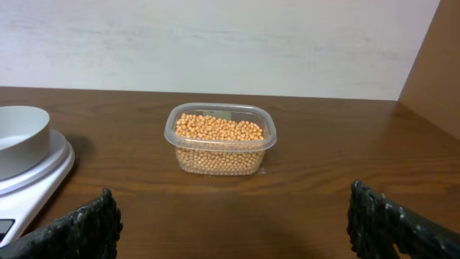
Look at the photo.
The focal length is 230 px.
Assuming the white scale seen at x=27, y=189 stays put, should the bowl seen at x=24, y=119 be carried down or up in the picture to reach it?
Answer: down
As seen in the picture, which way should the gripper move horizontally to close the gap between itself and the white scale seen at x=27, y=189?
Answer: left
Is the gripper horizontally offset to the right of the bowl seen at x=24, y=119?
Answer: yep
